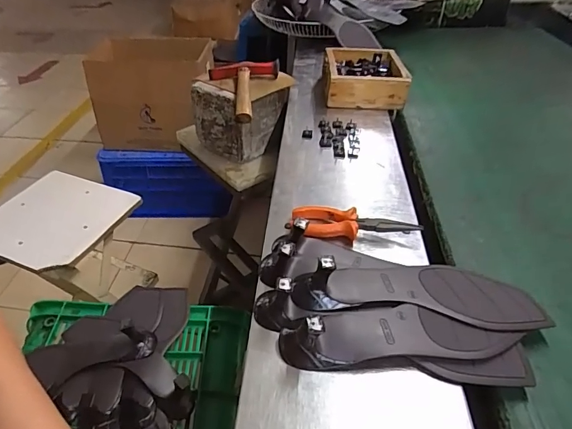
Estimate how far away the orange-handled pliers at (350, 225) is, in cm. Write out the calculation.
Opposite edges: (290, 223), (423, 227)
Real size across the line of sight ~ 17.4 cm
Size in the image = sqrt((423 - 290)**2 + (227 - 223)**2) = 133 px
Focal length ~ 410 px
Depth = focal length * real size / size in the image = 410 * 17.4 / 133 = 53.6 cm
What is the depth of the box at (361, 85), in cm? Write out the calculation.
Opposite edges: (323, 78), (411, 78)
Real size across the line of sight ~ 18.5 cm
Size in the image = 411 - 323 = 88 px
Depth = focal length * real size / size in the image = 410 * 18.5 / 88 = 86.2 cm
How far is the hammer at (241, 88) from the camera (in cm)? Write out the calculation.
Opposite edges: (208, 71), (279, 71)
Real size across the line of sight ~ 13.9 cm
Size in the image = 279 - 208 = 71 px
Depth = focal length * real size / size in the image = 410 * 13.9 / 71 = 80.3 cm
